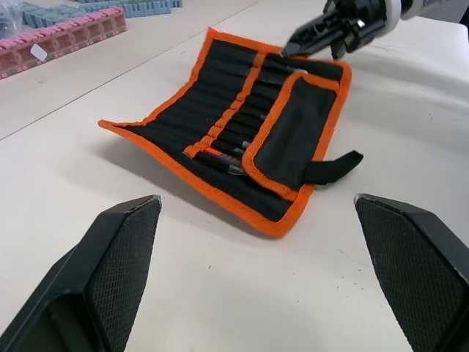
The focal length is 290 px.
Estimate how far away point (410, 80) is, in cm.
35.4
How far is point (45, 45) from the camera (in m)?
0.358
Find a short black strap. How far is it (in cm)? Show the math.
Location: (333, 166)
Edges: (330, 160), (336, 181)
Size in pixels = √((336 - 330)² + (181 - 160)²) = 22 px
Real size ≈ 1.7 cm
Depth = focal length · real size / size in pixels = 290 · 1.7 / 22 = 22.4 cm
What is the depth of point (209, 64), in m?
0.312
